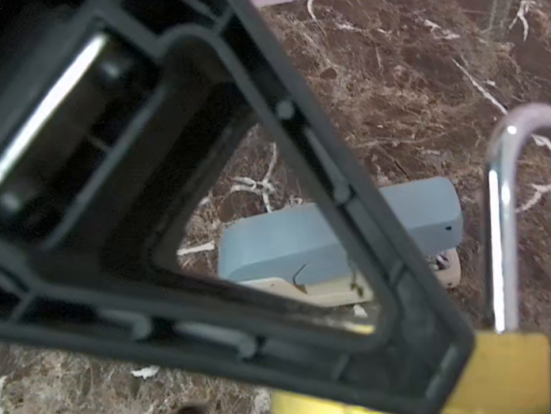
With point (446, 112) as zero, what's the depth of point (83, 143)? Roughly -35.9 cm
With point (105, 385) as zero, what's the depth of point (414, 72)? Roughly 14.8 cm
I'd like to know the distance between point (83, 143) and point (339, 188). Roughly 3.9 cm
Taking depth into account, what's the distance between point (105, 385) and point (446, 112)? Roughly 31.3 cm
